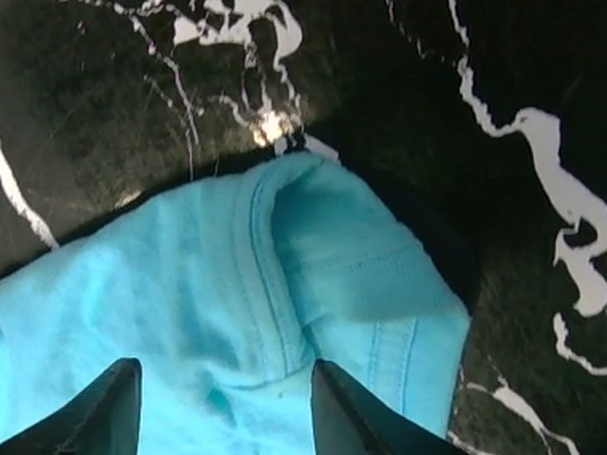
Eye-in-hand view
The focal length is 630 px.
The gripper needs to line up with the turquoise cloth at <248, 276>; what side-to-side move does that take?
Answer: 6mm to the right.
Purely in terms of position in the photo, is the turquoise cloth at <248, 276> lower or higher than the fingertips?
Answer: Higher.
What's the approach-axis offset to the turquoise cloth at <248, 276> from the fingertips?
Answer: 20mm.
